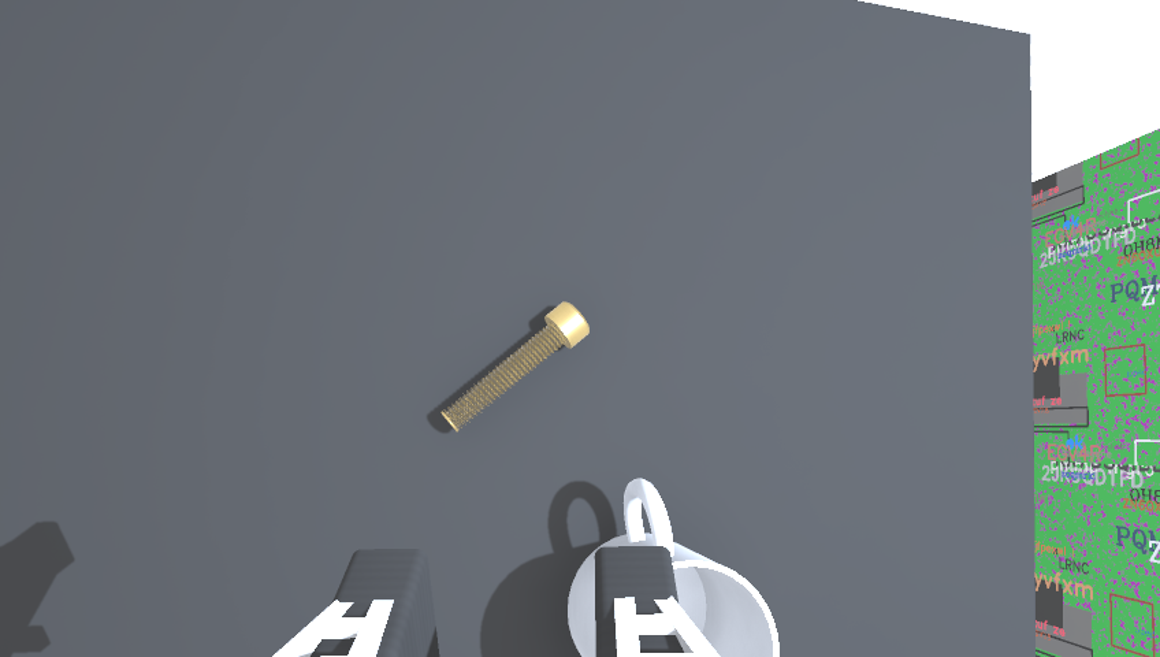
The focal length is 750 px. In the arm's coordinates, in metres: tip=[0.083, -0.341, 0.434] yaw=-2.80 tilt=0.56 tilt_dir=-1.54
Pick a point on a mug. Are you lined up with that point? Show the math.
Mug: pixel (698, 587)
Where the gripper would land: (460, 470)
Error right in the image ≈ 0.142 m
Error up in the image ≈ -0.073 m
Image right, in the arm's axes = (cos(yaw), sin(yaw)) = (cos(-2.80), sin(-2.80)) = (-0.942, -0.335)
Image up, in the arm's axes = (-sin(yaw), cos(yaw)) = (0.335, -0.942)
Move = error right * image right + error up * image up = 0.142 * (-0.942, -0.335) + (-0.073) * (0.335, -0.942) = (-0.158, 0.021) m
New position = tip + move = (0.083, -0.341) + (-0.158, 0.021) = (-0.075, -0.320) m
Distance to move = sqrt((-0.158)^2 + 0.021^2) = 0.159 m
Lined up (within 0.02 m)? 0.159 >= 0.02, so no
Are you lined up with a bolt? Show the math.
Bolt: pixel (521, 362)
Where the gripper would land: (460, 470)
Error right in the image ≈ 0.034 m
Error up in the image ≈ 0.063 m
Image right, in the arm's axes = (cos(yaw), sin(yaw)) = (cos(-2.80), sin(-2.80)) = (-0.942, -0.335)
Image up, in the arm's axes = (-sin(yaw), cos(yaw)) = (0.335, -0.942)
Move = error right * image right + error up * image up = 0.034 * (-0.942, -0.335) + 0.063 * (0.335, -0.942) = (-0.011, -0.071) m
New position = tip + move = (0.083, -0.341) + (-0.011, -0.071) = (0.072, -0.412) m
Distance to move = sqrt((-0.011)^2 + (-0.071)^2) = 0.072 m
Lined up (within 0.02 m)? 0.072 >= 0.02, so no
